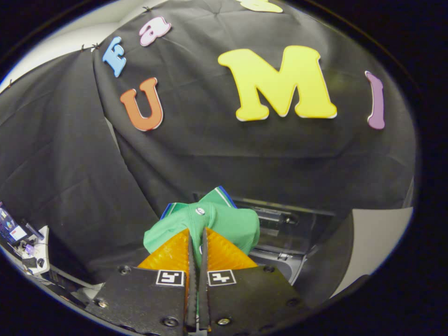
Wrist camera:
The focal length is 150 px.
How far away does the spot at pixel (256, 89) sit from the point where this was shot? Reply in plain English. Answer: 45.3 centimetres, roughly.
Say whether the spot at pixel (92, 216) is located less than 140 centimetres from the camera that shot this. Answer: yes
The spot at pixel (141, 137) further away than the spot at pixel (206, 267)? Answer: yes
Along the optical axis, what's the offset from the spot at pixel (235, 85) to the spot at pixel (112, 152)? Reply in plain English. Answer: Around 27.4 centimetres deeper.
